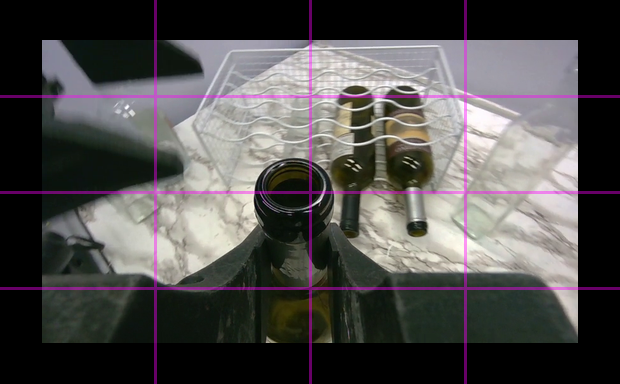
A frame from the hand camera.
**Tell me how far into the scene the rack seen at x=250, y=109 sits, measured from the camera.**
0.635 m

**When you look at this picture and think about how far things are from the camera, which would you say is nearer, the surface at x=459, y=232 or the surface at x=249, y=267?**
The surface at x=249, y=267

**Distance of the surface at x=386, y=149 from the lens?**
0.451 m

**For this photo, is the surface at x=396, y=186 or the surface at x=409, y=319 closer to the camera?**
The surface at x=409, y=319

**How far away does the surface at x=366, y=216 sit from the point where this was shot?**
0.444 m

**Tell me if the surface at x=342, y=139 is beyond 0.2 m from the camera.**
Yes

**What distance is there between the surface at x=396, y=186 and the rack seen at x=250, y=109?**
0.385 m

